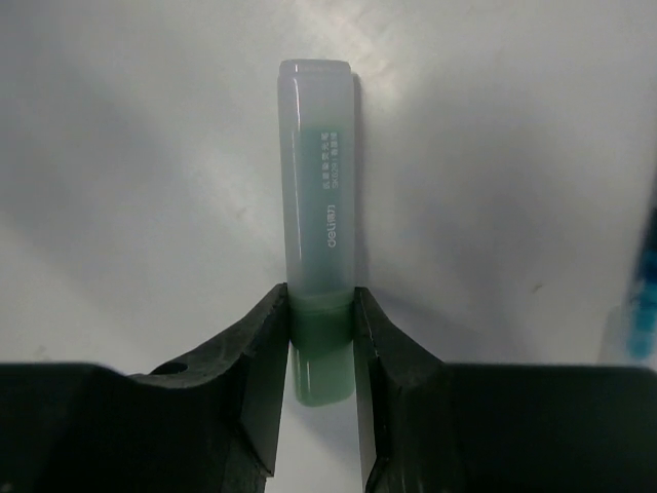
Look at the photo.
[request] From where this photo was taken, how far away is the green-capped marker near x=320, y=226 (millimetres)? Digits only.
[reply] 125
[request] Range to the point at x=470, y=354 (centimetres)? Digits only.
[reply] 15.0
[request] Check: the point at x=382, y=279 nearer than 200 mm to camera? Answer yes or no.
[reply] Yes
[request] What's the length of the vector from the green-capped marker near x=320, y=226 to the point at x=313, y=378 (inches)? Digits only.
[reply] 2.1
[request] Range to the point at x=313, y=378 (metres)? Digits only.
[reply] 0.136
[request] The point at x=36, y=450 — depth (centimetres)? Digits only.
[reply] 3.0
